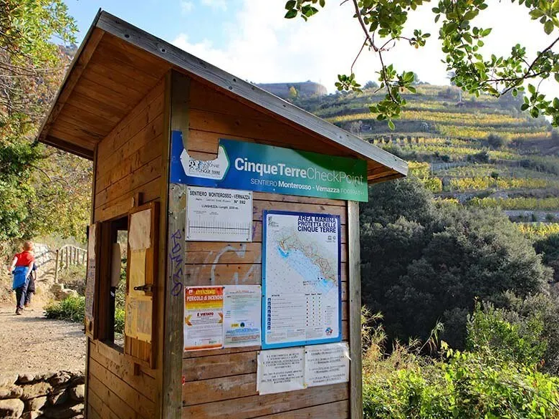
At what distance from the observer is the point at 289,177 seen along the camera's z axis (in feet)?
12.5

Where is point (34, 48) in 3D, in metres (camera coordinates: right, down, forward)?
(-3.91, -2.57, 7.38)

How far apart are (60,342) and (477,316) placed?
10116 millimetres

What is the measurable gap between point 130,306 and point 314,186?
1.81m

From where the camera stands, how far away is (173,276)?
319cm

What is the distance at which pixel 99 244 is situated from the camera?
4.92 m

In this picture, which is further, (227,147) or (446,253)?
(446,253)

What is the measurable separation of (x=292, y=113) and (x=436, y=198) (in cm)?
4021

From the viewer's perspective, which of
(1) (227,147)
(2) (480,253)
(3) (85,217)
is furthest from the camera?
(2) (480,253)

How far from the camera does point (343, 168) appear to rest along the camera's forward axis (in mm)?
4154

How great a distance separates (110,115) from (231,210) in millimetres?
1865

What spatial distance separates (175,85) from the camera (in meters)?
3.36

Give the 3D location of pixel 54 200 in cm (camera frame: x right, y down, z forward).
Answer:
(-771, -32, 1590)

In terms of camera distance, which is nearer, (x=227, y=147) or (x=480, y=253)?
(x=227, y=147)

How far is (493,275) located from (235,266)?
2645 centimetres

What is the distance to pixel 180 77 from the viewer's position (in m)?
3.39

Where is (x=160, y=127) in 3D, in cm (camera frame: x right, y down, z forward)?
(-90, -62, 349)

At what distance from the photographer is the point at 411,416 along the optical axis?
5110 millimetres

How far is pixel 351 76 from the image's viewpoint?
4188mm

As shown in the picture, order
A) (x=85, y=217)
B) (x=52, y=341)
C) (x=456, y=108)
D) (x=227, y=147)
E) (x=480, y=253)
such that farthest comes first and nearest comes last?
(x=456, y=108) → (x=480, y=253) → (x=85, y=217) → (x=52, y=341) → (x=227, y=147)

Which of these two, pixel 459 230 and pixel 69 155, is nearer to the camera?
pixel 69 155

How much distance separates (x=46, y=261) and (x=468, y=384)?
1759cm

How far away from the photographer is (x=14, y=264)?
36.9 ft
